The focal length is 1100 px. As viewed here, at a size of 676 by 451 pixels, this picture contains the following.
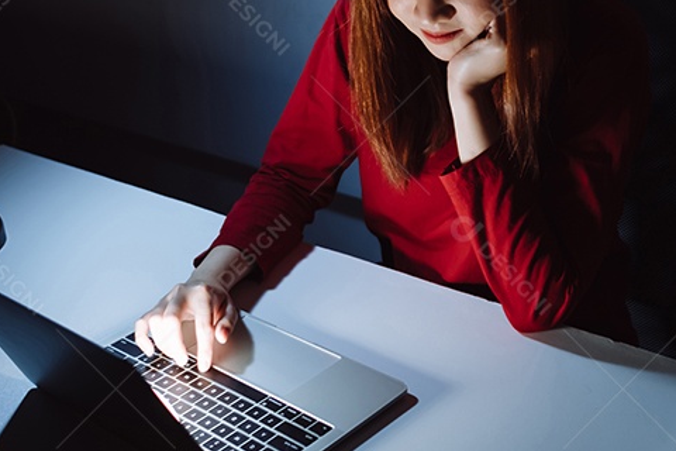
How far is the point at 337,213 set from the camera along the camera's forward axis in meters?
2.58

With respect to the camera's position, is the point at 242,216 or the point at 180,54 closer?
the point at 242,216

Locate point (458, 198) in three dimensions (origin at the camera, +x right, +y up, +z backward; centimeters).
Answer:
(14, 3, -124)

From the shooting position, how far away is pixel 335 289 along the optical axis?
52.6 inches

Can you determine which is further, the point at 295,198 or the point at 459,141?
the point at 295,198

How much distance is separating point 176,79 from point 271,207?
1.40m

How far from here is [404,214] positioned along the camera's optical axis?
149 centimetres

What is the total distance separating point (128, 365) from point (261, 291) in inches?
18.1

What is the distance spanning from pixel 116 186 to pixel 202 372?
0.54 meters

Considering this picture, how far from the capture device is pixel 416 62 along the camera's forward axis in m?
1.39

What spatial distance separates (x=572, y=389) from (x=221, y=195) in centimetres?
183

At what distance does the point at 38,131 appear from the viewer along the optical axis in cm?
321

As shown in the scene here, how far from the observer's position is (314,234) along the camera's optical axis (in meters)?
2.66

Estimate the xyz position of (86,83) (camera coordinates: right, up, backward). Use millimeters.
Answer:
(-687, 388, -3002)

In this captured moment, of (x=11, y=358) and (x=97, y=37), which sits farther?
(x=97, y=37)

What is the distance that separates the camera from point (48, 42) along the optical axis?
304 centimetres

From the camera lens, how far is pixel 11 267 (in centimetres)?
142

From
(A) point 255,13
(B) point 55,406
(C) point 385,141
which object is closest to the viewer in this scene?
(B) point 55,406

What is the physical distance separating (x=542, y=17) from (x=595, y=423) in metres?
0.46

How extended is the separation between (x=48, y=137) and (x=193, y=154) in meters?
0.58

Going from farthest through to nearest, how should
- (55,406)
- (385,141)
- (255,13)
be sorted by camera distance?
1. (255,13)
2. (385,141)
3. (55,406)

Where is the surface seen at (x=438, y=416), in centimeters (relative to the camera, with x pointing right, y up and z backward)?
(10, -18, -109)

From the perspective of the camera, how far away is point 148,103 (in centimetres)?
287
